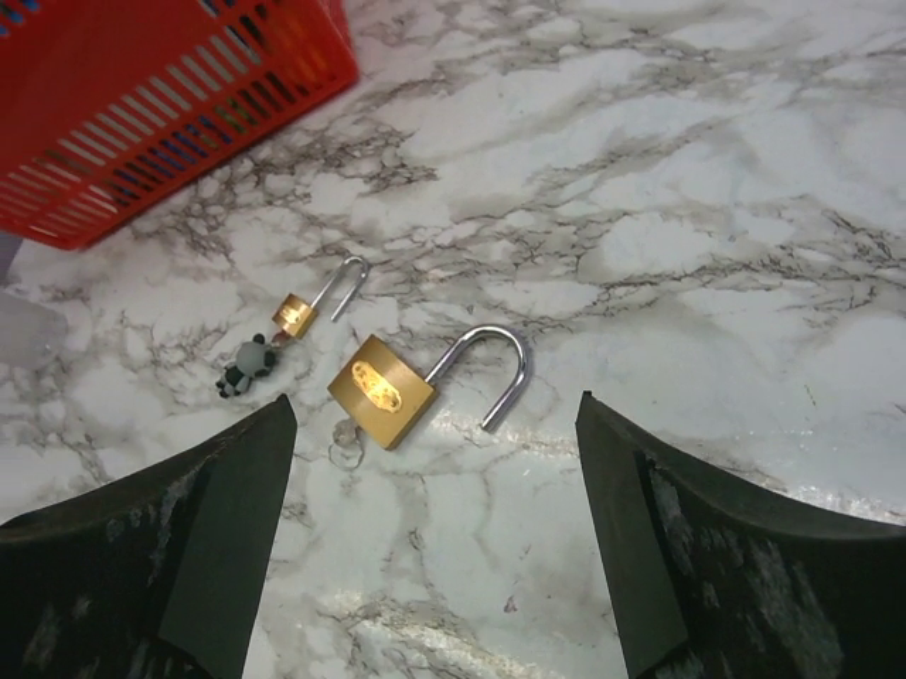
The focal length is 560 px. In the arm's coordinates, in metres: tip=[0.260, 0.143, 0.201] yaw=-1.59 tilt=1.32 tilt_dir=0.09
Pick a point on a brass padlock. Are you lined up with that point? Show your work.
Brass padlock: pixel (378, 389)
Going straight down, the gripper lands at: (581, 504)
Gap right in the picture ≈ -0.122 m
Gap up in the picture ≈ 0.079 m
Picture right, in the arm's axes = (cos(yaw), sin(yaw)) = (cos(-1.59), sin(-1.59)) = (-0.019, -1.000)
Picture up, in the arm's axes = (-sin(yaw), cos(yaw)) = (1.000, -0.019)
Move = gap right * picture right + gap up * picture up = -0.122 * (-0.019, -1.000) + 0.079 * (1.000, -0.019) = (0.081, 0.120) m
Target = tip + move = (0.260, 0.143) + (0.081, 0.120) = (0.341, 0.263) m
Length of the move = sqrt(0.081^2 + 0.120^2) = 0.145 m
Lined up (within 0.02 m)? 0.145 >= 0.02, so no
